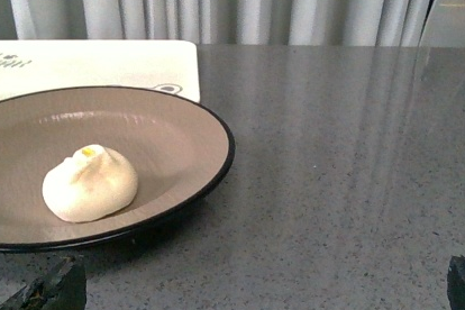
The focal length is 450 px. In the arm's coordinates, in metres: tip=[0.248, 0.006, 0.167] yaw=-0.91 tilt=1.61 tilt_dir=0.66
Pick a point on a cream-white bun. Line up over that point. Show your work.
Cream-white bun: pixel (92, 184)
Spot straight below the gripper: below the image
Offset right in the image ≈ -0.082 m
Offset up in the image ≈ 0.146 m
Image right, in the arm's axes = (cos(yaw), sin(yaw)) = (cos(-0.91), sin(-0.91)) = (0.614, -0.790)
Image up, in the arm's axes = (-sin(yaw), cos(yaw)) = (0.790, 0.614)
Move = offset right × image right + offset up × image up = -0.082 × (0.614, -0.790) + 0.146 × (0.790, 0.614) = (0.065, 0.154) m
Goal = tip + move = (0.248, 0.006) + (0.065, 0.154) = (0.313, 0.160) m
Distance to move = √(0.065² + 0.154²) = 0.167 m
Lined up to begin with (within 0.02 m)? 0.167 ≥ 0.02, so no
